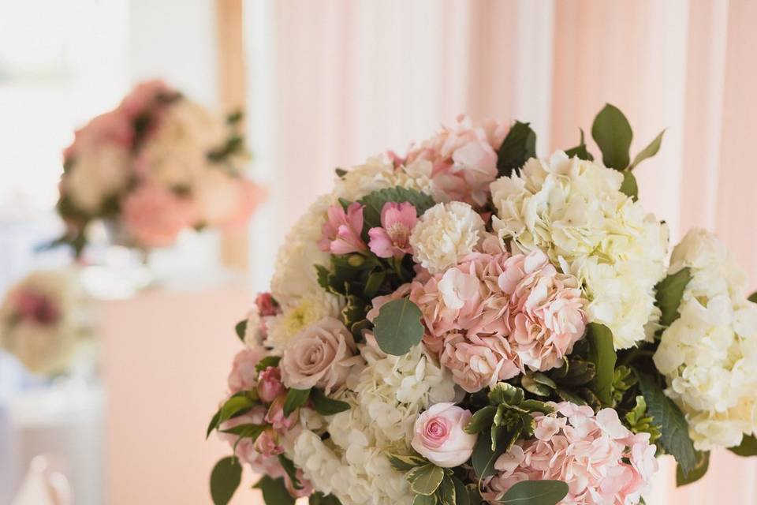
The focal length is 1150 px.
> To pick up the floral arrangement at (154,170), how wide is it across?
0.39 m
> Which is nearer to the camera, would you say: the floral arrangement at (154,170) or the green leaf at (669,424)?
the green leaf
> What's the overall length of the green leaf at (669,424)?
0.09 m
